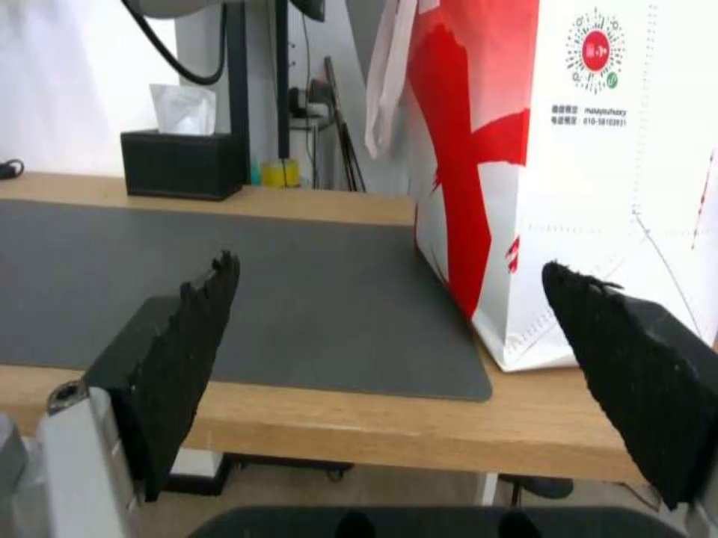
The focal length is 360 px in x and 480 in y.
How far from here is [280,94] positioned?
1.434 meters

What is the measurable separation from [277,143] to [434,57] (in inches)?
49.79

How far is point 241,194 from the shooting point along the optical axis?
79.8cm

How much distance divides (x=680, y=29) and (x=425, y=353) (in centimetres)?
25.0

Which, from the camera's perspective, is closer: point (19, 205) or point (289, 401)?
point (289, 401)

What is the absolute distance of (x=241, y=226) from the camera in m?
0.602

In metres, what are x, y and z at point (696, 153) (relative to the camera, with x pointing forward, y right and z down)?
(0.260, 0.241, -0.063)

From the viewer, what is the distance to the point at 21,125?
2.899ft

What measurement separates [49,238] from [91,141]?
0.467 meters

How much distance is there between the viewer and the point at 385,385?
281 mm

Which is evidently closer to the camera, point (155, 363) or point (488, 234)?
point (155, 363)

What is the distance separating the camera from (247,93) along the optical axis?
3.253ft

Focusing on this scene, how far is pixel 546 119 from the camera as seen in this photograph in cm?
25.3

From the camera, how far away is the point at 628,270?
0.275 metres

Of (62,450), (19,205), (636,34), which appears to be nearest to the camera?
(62,450)

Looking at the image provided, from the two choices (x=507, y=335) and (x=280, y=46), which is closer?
(x=507, y=335)

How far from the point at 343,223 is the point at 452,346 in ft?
1.160

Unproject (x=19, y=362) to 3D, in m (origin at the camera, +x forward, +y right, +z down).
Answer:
(0.298, -0.281, 0.058)

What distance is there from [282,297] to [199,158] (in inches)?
17.38

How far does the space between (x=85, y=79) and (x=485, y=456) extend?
1.045 meters

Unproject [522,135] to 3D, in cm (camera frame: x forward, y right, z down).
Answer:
(25.7, 11.5, -7.1)

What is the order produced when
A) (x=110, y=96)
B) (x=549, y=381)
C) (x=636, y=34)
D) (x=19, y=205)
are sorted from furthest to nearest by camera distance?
(x=110, y=96) > (x=19, y=205) > (x=549, y=381) > (x=636, y=34)

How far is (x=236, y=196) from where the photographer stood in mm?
784
